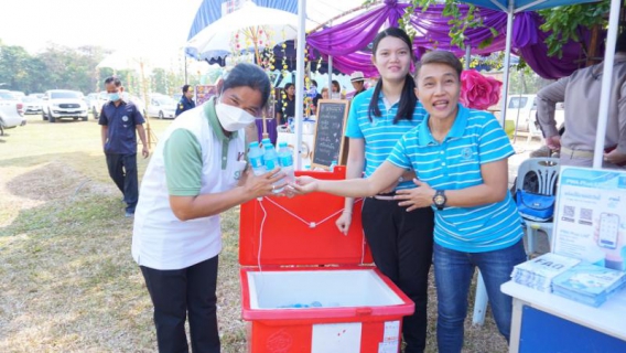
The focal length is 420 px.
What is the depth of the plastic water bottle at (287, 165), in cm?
164.4
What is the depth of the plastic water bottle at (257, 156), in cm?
158.8
